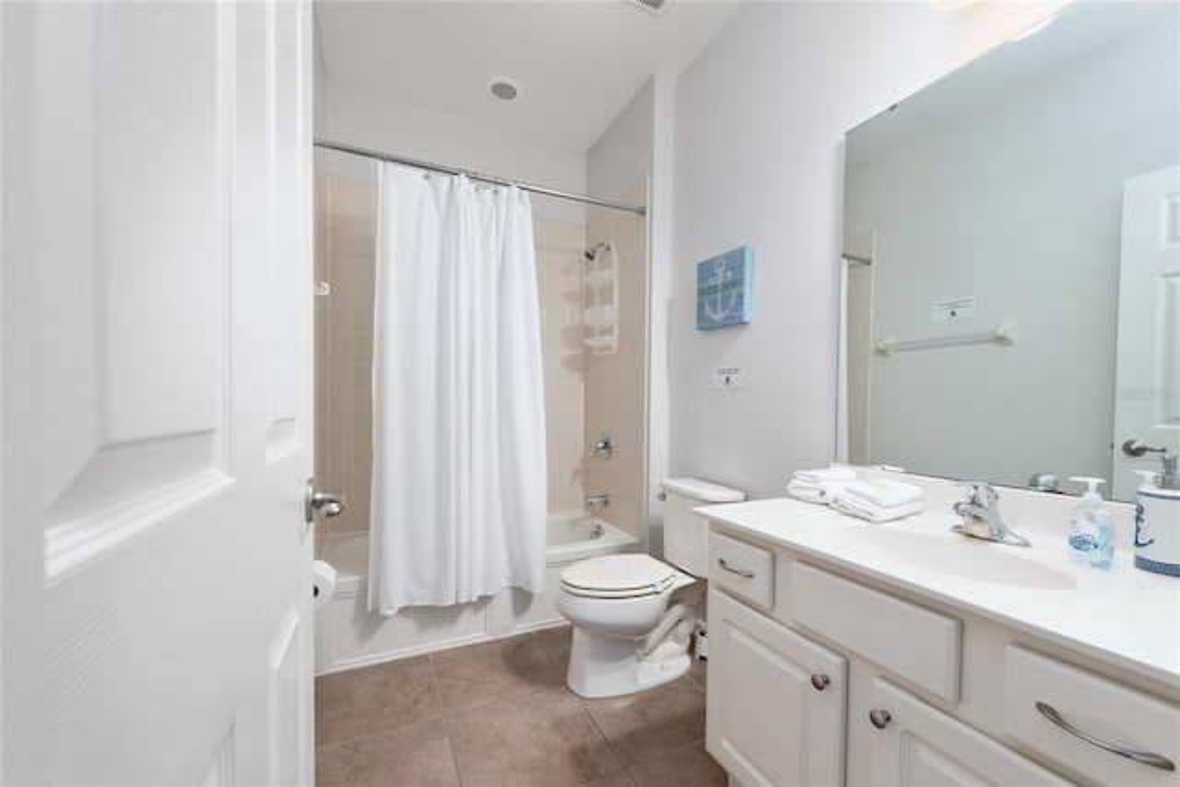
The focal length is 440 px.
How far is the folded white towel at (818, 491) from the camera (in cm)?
119.3
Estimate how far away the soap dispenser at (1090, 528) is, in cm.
75.2
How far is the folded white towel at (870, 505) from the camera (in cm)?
105.1
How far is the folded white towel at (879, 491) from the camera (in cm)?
106.6
